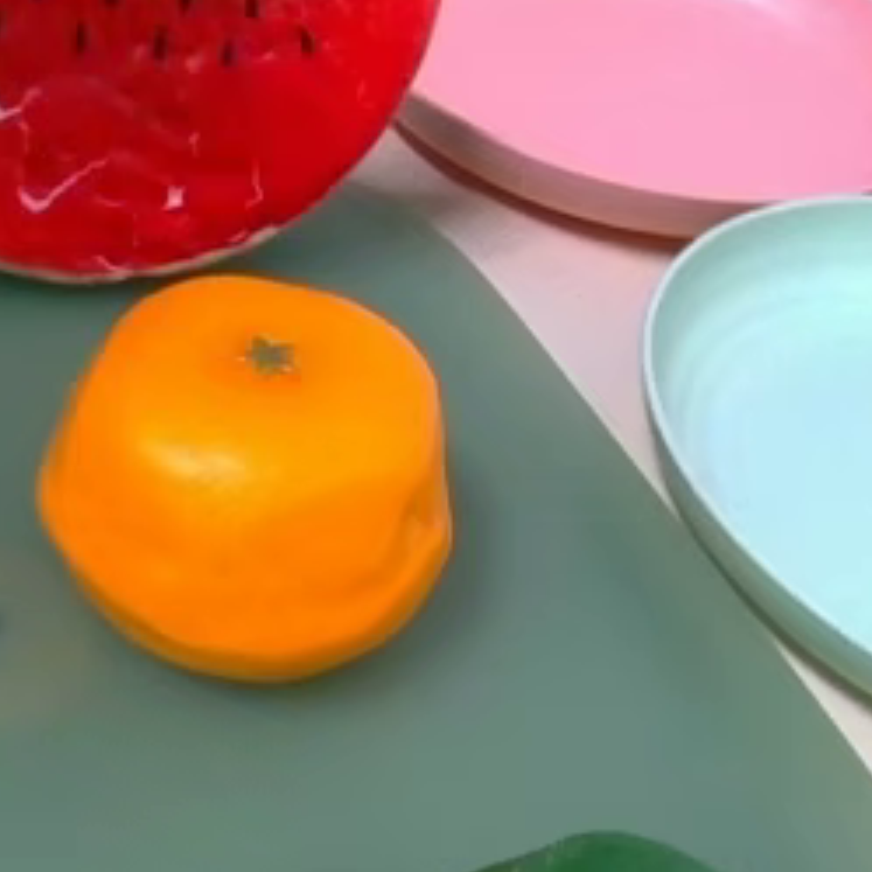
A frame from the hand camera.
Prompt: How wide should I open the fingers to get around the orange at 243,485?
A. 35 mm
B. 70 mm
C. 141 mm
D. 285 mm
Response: B

